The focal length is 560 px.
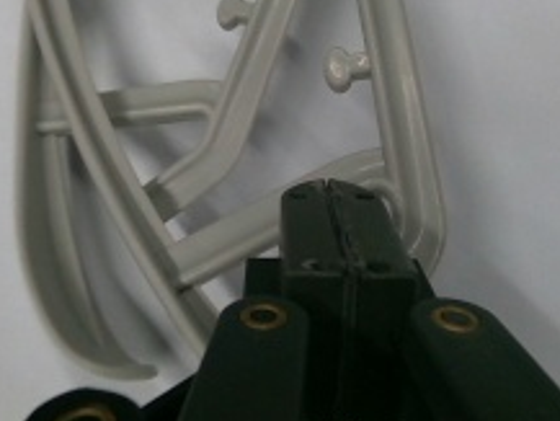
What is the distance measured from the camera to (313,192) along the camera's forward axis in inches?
3.91

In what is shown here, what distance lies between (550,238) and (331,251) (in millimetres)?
86

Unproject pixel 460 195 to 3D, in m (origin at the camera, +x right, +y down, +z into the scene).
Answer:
(0.047, -0.004, 0.147)

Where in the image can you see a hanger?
(241, 133)

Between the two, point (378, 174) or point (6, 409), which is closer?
point (378, 174)

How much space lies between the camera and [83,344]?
0.445 feet

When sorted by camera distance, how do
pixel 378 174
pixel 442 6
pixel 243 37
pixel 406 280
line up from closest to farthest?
pixel 406 280
pixel 378 174
pixel 243 37
pixel 442 6

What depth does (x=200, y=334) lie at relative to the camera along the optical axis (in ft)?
0.33

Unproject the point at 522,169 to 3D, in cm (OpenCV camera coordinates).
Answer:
(6.3, -1.1, 14.7)

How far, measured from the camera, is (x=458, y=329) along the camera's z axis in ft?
0.23

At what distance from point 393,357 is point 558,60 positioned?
0.376ft

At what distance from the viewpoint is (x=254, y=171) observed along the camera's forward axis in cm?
15.3

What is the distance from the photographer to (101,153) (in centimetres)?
13.7

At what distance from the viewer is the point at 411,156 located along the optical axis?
9.8cm

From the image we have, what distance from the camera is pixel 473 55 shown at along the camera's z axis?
0.512 feet

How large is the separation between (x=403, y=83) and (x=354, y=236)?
3.3cm

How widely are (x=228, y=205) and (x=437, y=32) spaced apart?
0.254 feet

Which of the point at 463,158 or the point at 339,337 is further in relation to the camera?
the point at 463,158
